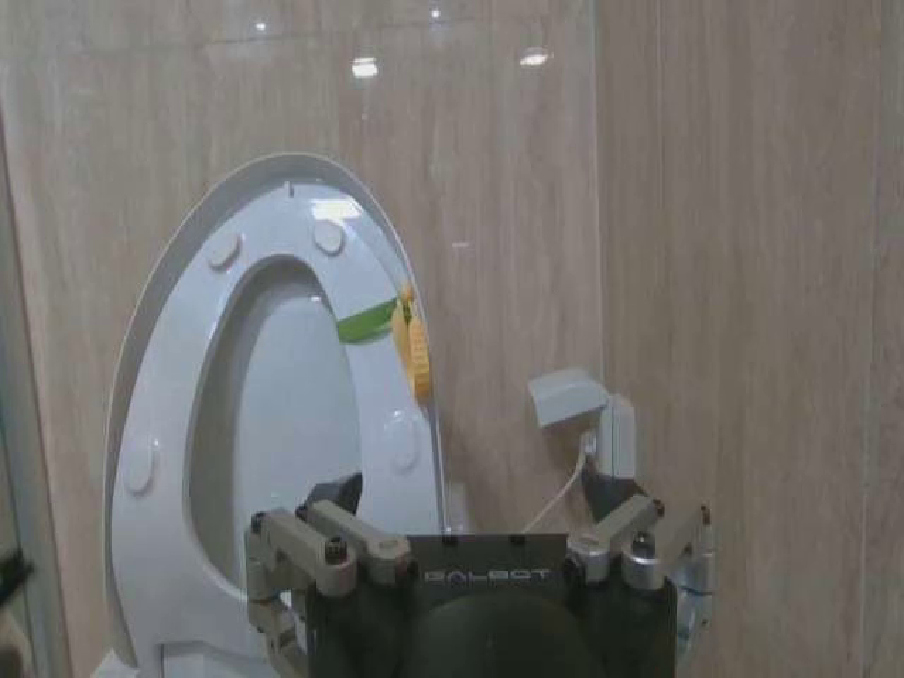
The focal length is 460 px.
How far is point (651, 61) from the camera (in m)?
0.57
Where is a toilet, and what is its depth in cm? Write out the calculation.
Location: (264, 387)
Edge pixels: (110, 411), (437, 424)
Apparent span = √((437 - 110)² + (424 - 411)²) = 327 px
Physical span ≈ 36.5 cm
Distance from the camera = focal length · physical span / apparent span = 460 · 36.5 / 327 = 51.3 cm
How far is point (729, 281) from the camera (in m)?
0.43
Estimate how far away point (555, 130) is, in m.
0.79
